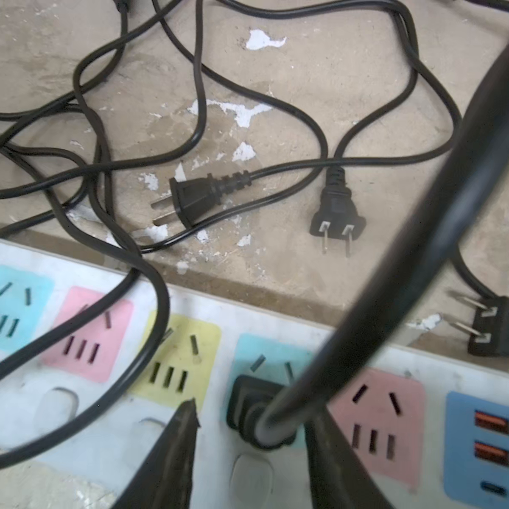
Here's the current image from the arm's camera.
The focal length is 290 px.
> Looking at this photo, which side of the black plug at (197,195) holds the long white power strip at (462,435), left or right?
right
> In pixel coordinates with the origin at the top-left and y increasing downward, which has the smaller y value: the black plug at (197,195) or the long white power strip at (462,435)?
the black plug
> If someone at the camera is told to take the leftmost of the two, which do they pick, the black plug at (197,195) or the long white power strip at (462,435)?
the black plug
